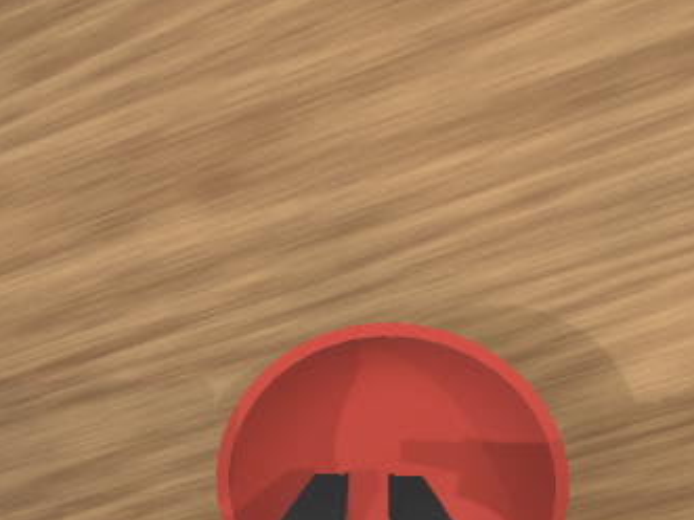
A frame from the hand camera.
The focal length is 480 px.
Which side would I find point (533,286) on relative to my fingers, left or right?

right

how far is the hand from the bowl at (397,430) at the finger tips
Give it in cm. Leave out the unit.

2.1

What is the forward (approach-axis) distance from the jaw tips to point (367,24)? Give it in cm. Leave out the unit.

2.7

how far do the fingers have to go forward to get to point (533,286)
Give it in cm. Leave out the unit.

2.3

